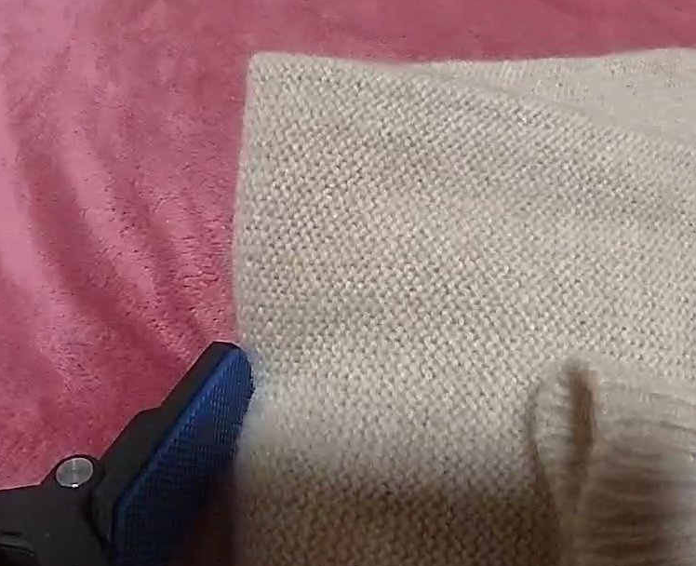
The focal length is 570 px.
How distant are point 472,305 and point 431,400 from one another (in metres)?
0.02

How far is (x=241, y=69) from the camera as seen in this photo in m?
0.15

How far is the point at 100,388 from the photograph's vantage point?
10.3 centimetres

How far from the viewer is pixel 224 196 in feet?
0.41

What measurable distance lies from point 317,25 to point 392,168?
7.0 cm

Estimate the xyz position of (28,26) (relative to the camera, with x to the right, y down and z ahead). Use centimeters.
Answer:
(-11.4, -7.6, 15.6)

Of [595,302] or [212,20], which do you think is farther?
[212,20]

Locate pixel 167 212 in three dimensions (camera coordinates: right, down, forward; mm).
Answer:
(-41, -14, 122)

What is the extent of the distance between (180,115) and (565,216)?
0.10 m

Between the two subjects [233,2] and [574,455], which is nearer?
[574,455]

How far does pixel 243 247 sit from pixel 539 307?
5.8cm

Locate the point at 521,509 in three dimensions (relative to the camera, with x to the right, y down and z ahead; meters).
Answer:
(0.026, 0.039, 0.087)

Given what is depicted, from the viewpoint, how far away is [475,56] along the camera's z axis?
0.502 ft

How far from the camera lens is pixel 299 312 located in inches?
4.15

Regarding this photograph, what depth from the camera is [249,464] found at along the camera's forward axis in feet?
0.31

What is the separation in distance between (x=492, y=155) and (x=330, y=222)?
3.8cm

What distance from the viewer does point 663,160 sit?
0.12 m

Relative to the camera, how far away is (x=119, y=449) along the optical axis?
0.254ft

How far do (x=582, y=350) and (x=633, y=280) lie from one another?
21mm

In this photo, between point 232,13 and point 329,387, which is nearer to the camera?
point 329,387

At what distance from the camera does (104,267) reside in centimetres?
11.5
